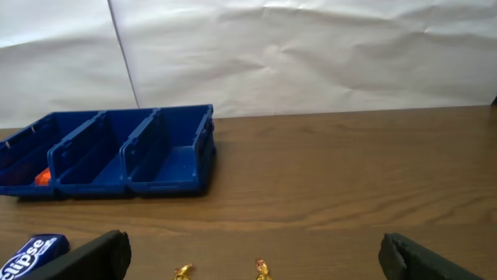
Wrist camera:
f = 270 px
(1) right or left: where does the blue pack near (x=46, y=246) have to go to get to the rigid blue plastic tray near (x=139, y=151)?
A. right
B. left
Solution: A. right
(2) quick one: in the image, would the rigid blue plastic tray near (x=139, y=151) go down or up to get to the blue pack?
A. up
B. down
Solution: B. down
(3) Would the gripper fingertips undershoot the blue pack given a forward move of 0.05 metres?
A. Yes
B. No
Solution: A. Yes
